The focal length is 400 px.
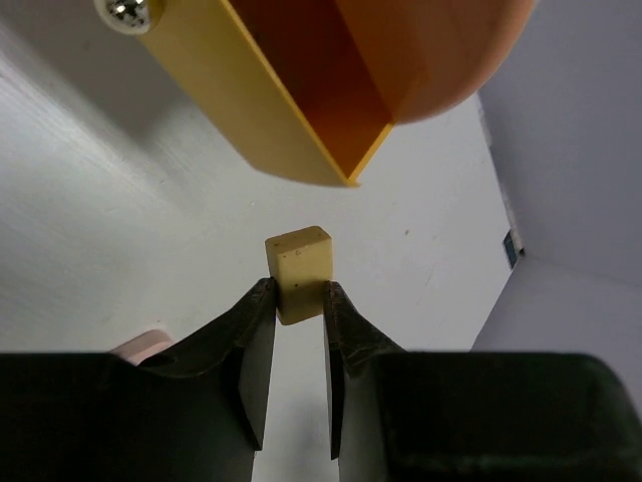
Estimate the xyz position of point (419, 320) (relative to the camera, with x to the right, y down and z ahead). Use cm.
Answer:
(16.7, 11.9, 61.7)

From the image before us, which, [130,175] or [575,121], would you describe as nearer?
[130,175]

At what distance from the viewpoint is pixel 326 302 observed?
0.129 m

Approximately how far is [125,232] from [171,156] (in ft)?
0.219

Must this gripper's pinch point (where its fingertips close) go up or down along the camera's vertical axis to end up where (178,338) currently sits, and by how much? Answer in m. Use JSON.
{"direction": "down", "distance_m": 0.065}

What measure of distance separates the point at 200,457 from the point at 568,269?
941 mm

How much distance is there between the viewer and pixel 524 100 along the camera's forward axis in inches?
22.10

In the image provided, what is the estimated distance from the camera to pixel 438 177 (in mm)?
552

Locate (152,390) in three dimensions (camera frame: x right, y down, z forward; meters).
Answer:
(-0.018, 0.017, 0.045)

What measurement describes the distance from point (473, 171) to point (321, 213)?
0.324 meters

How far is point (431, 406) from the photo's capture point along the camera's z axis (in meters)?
0.032

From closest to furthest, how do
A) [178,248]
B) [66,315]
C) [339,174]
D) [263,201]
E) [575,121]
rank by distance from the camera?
[339,174]
[66,315]
[178,248]
[263,201]
[575,121]

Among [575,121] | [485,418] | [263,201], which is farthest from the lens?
[575,121]

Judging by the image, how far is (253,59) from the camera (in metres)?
0.141

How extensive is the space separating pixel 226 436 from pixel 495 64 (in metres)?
0.150

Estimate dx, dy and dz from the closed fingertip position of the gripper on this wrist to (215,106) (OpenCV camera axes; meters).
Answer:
(-0.042, -0.084, 0.041)

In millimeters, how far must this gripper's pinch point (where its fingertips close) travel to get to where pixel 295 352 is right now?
315

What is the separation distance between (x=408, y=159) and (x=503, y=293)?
1.677ft

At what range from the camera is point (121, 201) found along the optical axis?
0.285 meters

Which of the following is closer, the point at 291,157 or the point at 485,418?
the point at 485,418

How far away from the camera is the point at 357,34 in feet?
0.531

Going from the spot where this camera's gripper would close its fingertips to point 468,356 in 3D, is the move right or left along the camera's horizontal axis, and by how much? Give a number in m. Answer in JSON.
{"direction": "right", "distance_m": 0.019}

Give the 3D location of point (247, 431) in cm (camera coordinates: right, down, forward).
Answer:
(-1.6, 4.5, 9.5)

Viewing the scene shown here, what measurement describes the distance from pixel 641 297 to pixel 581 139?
38.2 cm

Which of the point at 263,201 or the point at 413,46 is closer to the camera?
the point at 413,46

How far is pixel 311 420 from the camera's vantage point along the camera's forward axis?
497 millimetres

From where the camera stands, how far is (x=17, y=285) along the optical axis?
25.5 centimetres
